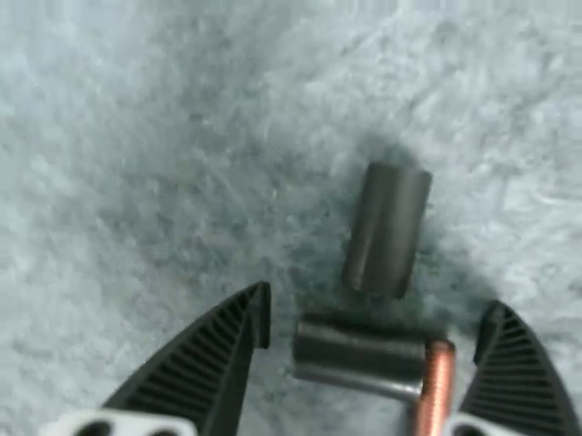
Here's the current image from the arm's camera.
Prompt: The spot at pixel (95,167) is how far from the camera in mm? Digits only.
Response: 135

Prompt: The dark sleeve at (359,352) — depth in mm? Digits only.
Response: 107

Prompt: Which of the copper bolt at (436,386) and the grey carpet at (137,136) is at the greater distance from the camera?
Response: grey carpet

